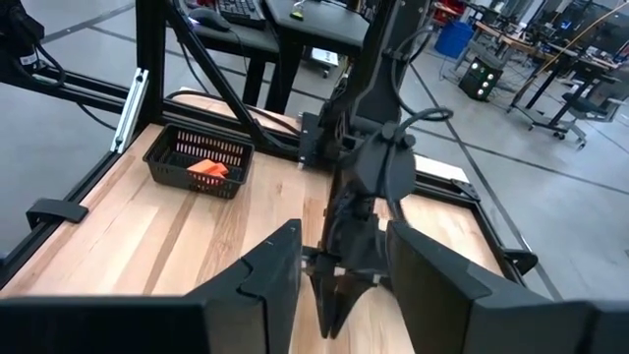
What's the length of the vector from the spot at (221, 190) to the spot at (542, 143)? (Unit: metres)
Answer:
about 4.861 metres
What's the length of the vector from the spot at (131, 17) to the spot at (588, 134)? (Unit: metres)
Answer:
about 6.419 metres
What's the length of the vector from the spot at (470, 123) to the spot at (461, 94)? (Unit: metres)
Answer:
about 0.989 metres
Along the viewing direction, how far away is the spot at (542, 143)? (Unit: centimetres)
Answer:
about 419.5 centimetres
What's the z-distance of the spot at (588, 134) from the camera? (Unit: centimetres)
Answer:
about 499.5 centimetres
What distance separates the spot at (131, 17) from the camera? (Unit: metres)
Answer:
about 3.064 metres
